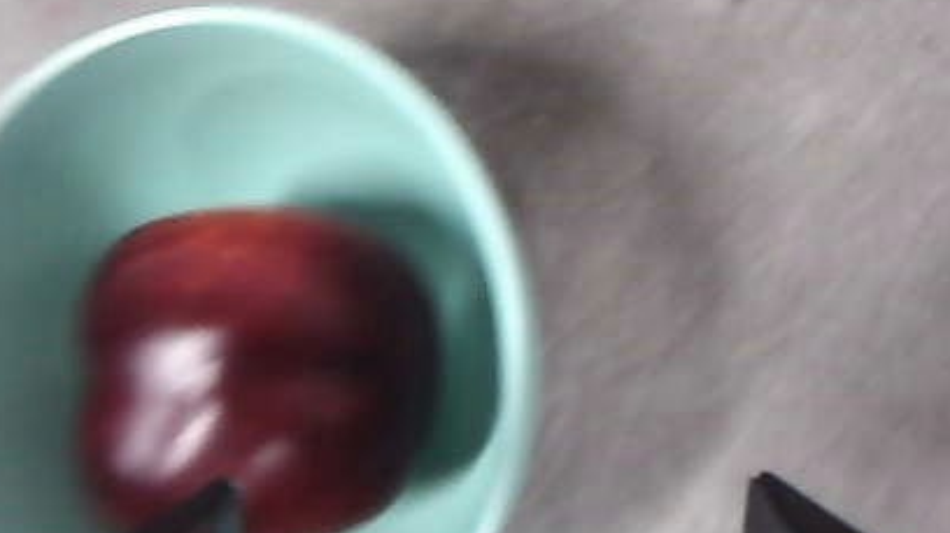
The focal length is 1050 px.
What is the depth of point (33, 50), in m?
0.255
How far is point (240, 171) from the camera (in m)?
0.217
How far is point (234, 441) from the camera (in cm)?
16.7
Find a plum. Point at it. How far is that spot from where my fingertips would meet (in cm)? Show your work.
Where the fingertips would meet: at (497, 511), depth ≈ 12.3 cm
Plum: at (257, 371), depth ≈ 16.8 cm
Forward = object depth - fingertip depth = 16.8 - 12.3 = 4.5 cm
Right of the fingertips ≈ -3.8 cm
Down from the fingertips ≈ -1.2 cm
Distance = sqrt(forward^2 + right^2 + down^2) = sqrt(4.5^2 + (-3.8)^2 + (-1.2)^2) = 6.0 cm
